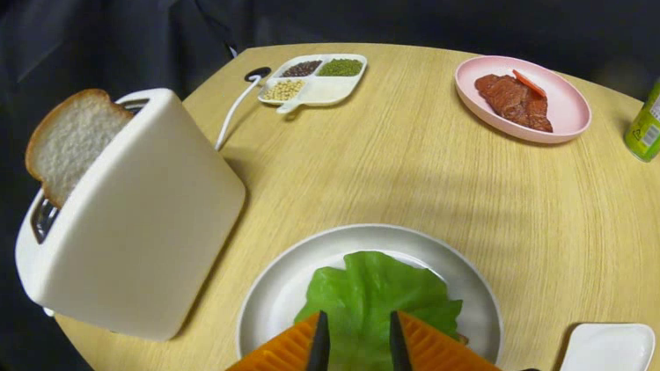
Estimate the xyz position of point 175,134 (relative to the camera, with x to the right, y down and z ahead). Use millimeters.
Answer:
(-115, -45, 190)

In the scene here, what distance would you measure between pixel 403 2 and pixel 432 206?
1.743 ft

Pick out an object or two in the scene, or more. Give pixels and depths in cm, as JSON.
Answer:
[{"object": "toaster", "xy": [139, 224], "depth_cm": 16.9}, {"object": "plate", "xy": [267, 294], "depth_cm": 21.0}, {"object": "leafy greens", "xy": [364, 294], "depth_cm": 18.2}]

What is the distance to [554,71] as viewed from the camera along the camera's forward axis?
1.279 ft

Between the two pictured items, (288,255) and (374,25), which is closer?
(288,255)

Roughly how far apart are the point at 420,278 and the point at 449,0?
58.5cm

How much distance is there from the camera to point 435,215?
0.26 metres

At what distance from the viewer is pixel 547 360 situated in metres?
0.14

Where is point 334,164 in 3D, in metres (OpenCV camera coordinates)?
(0.005, -0.027, 0.322)

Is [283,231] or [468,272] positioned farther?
[283,231]

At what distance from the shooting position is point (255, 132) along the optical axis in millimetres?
392

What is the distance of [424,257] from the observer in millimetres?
212

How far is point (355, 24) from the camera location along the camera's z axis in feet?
1.97

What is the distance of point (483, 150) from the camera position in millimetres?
291

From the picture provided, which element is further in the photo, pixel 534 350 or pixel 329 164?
pixel 329 164

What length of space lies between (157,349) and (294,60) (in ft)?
1.81

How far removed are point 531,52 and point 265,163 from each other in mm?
561

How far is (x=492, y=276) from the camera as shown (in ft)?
0.67
